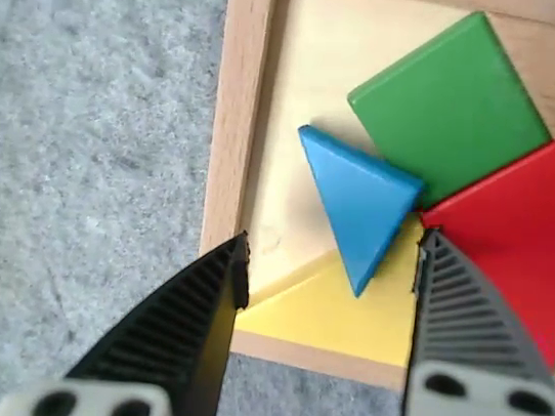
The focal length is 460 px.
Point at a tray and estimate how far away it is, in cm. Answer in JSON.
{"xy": [246, 88], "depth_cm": 11.7}
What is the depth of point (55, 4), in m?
0.127
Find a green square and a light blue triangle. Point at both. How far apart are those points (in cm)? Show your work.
Green square: pixel (450, 107), depth ~ 11.1 cm
Light blue triangle: pixel (364, 204), depth ~ 11.6 cm
Gap in the image plane ~ 3.1 cm
Depth gap = 11.6 - 11.1 = 0.5 cm
Distance = sqrt(gap in the image plane**2 + depth gap**2) = sqrt(3.1**2 + 0.5**2) = 3.1 cm
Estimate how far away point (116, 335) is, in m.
0.089
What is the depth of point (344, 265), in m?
0.126
